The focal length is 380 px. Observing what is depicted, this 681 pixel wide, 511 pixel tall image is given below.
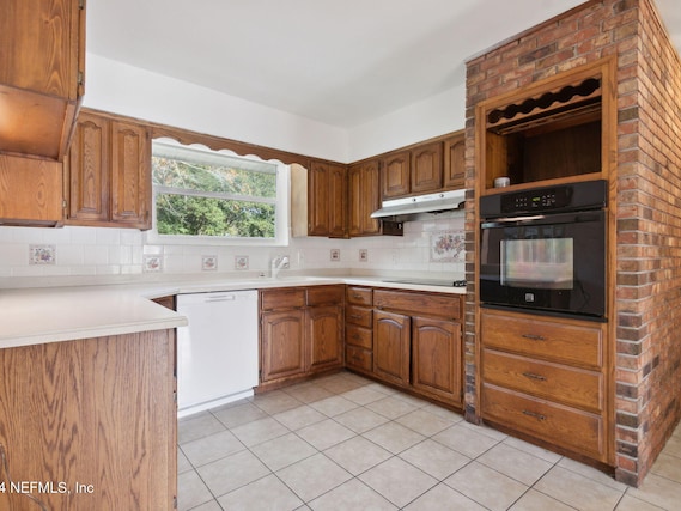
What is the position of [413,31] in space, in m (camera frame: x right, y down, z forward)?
(0.46, -1.39, 2.37)

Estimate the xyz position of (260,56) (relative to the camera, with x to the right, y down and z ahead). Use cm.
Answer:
(-56, -140, 270)

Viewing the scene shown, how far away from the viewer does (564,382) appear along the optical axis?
2.08 m

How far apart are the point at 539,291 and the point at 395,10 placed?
5.91 feet

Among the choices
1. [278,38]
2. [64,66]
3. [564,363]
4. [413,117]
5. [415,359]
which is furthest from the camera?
[413,117]

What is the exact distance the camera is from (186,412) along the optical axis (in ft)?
8.97

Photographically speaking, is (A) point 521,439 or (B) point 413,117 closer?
(A) point 521,439

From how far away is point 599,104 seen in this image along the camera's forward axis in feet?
6.99

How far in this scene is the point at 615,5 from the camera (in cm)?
191

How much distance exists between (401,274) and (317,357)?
1175 millimetres

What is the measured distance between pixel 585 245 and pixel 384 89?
2.04 meters

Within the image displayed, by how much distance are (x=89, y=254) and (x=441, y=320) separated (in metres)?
2.64

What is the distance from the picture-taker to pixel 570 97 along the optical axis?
2.26 meters

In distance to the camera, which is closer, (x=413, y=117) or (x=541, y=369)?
(x=541, y=369)

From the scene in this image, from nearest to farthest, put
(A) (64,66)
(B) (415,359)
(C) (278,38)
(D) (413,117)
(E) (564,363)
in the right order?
(A) (64,66) < (E) (564,363) < (C) (278,38) < (B) (415,359) < (D) (413,117)

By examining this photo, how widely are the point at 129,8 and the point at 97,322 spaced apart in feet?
6.26

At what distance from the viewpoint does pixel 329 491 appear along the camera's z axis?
72.5 inches

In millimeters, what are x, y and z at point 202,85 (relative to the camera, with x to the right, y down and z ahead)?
(-1130, -1398, 3158)

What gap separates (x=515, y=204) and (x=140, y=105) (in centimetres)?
275

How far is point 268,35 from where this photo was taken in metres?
2.44

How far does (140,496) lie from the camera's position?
129cm

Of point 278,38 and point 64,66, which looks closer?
point 64,66

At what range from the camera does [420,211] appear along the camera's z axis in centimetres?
312
